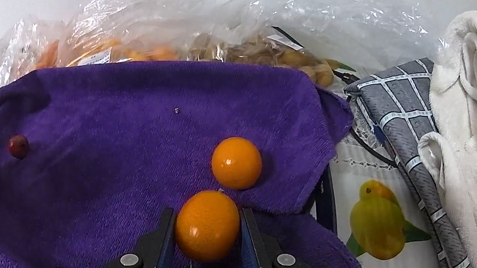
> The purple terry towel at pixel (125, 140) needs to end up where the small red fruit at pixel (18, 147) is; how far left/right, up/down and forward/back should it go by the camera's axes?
11.4 cm left; 0.5 cm down; 1.4 cm back
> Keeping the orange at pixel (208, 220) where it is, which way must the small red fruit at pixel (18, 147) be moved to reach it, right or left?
Right
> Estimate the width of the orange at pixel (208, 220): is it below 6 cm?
Yes
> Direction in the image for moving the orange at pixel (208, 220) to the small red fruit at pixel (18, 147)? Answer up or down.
Up
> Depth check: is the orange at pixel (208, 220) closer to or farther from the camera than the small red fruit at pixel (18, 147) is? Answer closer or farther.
Closer
